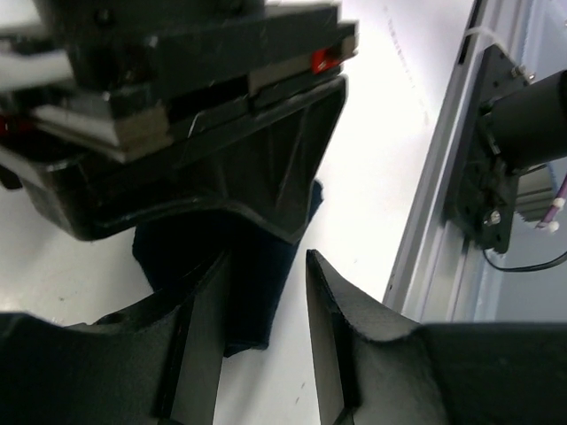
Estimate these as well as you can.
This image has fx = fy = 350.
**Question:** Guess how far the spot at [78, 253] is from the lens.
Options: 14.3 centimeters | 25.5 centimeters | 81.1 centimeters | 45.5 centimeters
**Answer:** 14.3 centimeters

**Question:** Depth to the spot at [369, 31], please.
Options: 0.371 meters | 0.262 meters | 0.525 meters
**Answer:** 0.262 meters

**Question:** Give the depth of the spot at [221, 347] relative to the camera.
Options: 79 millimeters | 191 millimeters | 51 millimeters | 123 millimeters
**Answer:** 123 millimeters

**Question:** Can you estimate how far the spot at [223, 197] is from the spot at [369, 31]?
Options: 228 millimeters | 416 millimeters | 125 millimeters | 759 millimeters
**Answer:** 228 millimeters

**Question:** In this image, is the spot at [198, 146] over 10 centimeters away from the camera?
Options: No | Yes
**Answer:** No

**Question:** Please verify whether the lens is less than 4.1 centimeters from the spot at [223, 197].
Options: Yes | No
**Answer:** No

